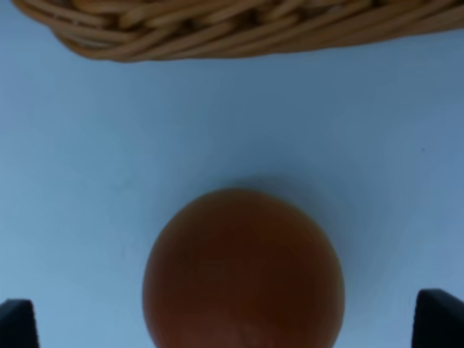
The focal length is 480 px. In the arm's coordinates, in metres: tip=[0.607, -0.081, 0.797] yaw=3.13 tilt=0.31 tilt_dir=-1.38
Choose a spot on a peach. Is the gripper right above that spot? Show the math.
Peach: at (245, 285)
Going straight down, the gripper lands at: (227, 300)
Offset right in the picture ≈ 0.005 m
Offset up in the picture ≈ 0.004 m
Picture right, in the arm's axes = (cos(yaw), sin(yaw)) = (cos(3.13), sin(3.13)) = (-1.000, 0.012)
Picture up, in the arm's axes = (-sin(yaw), cos(yaw)) = (-0.012, -1.000)
Move = offset right × picture right + offset up × picture up = 0.005 × (-1.000, 0.012) + 0.004 × (-0.012, -1.000) = (-0.005, -0.004) m
Target = tip + move = (0.607, -0.081) + (-0.005, -0.004) = (0.602, -0.085) m
Distance to move = √((-0.005)² + (-0.004)²) = 0.006 m
Lined up (within 0.02 m)? 0.006 < 0.02, so yes
